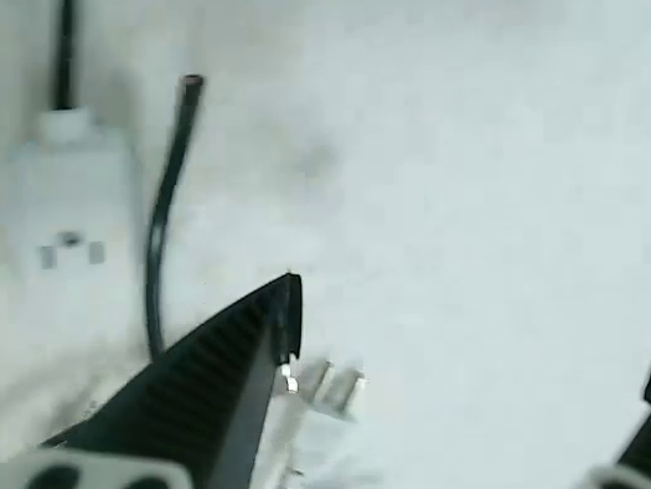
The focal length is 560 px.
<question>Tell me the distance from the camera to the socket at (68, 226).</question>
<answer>17 centimetres</answer>
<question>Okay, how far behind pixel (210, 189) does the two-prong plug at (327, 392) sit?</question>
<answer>3 centimetres</answer>
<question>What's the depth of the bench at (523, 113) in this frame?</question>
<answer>17 centimetres</answer>
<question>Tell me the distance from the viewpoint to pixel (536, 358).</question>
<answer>21 centimetres</answer>
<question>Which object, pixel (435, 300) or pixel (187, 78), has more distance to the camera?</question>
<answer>Pixel (435, 300)</answer>
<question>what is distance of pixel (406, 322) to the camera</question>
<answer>19 centimetres</answer>
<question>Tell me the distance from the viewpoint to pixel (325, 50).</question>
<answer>16 centimetres</answer>
